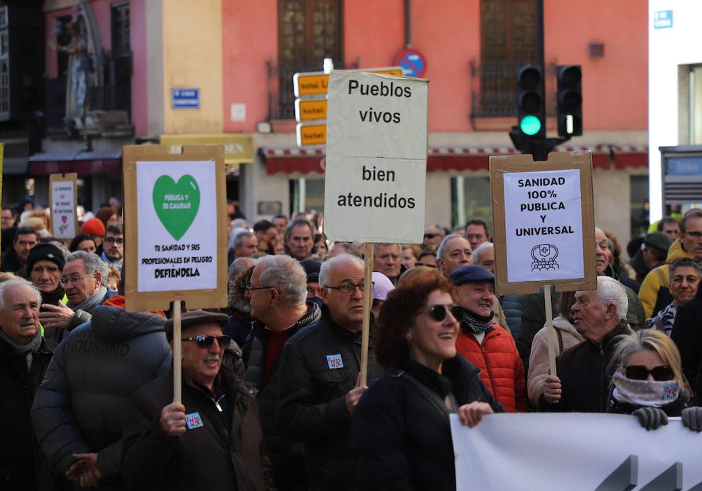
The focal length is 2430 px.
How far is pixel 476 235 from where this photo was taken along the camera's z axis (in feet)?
81.5

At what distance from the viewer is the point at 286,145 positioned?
52.0 m

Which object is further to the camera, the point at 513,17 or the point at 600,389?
the point at 513,17

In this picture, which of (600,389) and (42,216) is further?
(42,216)

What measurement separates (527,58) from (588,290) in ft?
137

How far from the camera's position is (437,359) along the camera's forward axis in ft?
29.6

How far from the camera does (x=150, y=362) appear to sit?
11.5m

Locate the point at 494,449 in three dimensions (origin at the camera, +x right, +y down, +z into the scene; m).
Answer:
(0.56, 0.79, 9.47)

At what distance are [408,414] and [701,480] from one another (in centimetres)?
148

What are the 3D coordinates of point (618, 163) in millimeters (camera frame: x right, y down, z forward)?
(5915, -1817, 53744)

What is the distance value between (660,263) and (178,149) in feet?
37.5

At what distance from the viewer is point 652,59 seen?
33.4m

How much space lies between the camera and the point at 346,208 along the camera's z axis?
11.3m

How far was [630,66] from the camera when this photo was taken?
55.3 metres

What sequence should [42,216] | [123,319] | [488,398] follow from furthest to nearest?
[42,216] > [123,319] > [488,398]

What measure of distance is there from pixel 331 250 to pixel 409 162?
9.24 meters

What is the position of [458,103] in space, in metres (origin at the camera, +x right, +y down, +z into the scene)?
(2.38, -3.15, 53.95)

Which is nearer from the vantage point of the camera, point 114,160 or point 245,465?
point 245,465

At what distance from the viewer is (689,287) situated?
626 inches

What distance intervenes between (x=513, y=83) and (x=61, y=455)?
42.4 meters

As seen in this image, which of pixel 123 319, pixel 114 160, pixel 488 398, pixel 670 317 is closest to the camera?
pixel 488 398

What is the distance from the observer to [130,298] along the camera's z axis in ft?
35.9

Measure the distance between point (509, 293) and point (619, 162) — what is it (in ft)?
137
